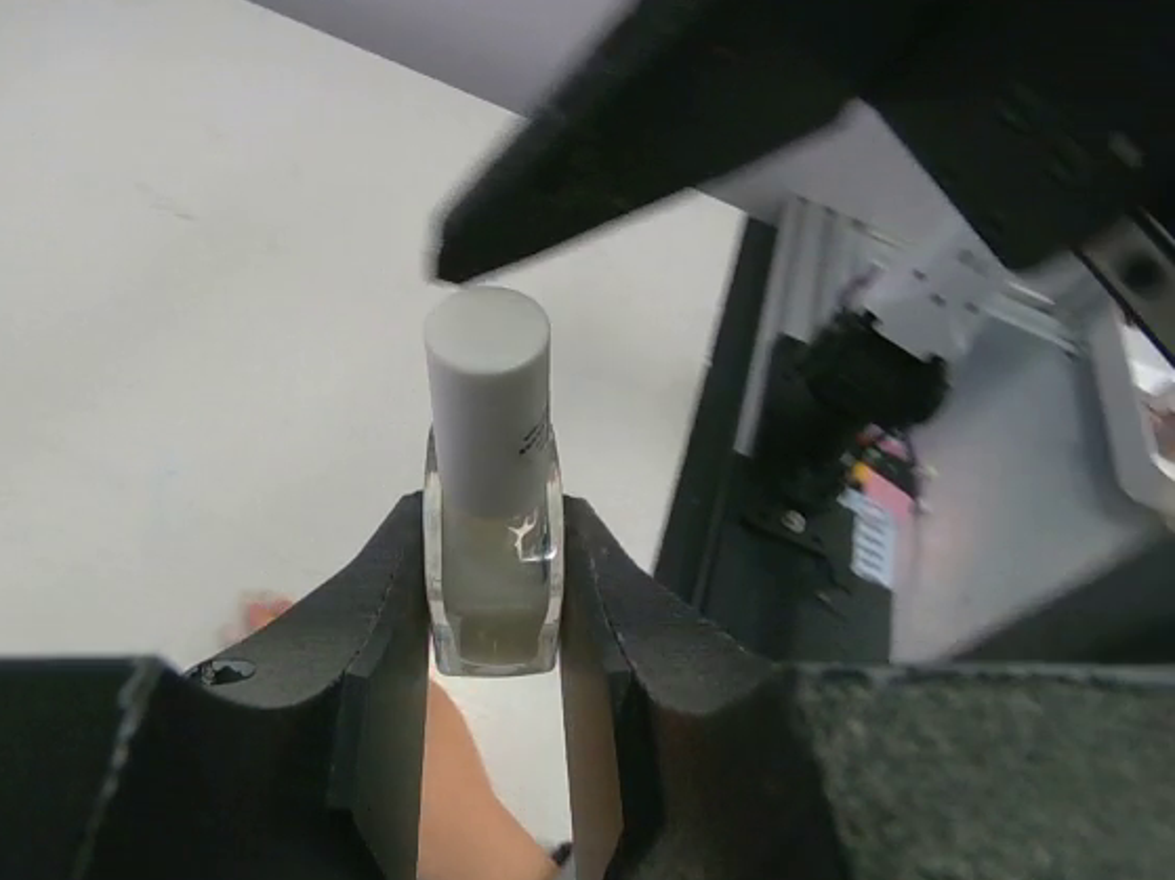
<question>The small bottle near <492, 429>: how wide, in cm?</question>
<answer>2.0 centimetres</answer>
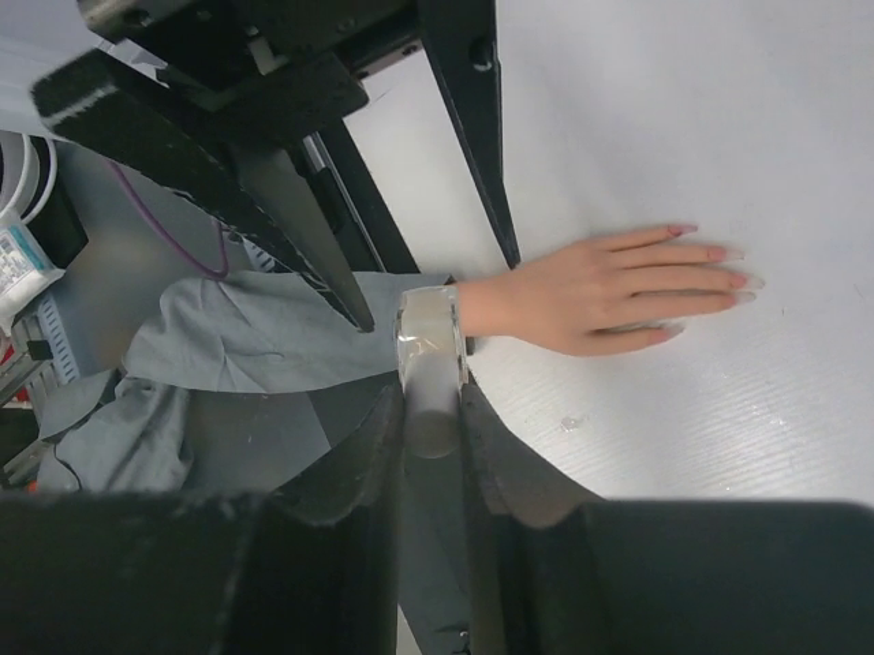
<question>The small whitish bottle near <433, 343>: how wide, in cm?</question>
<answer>1.9 centimetres</answer>
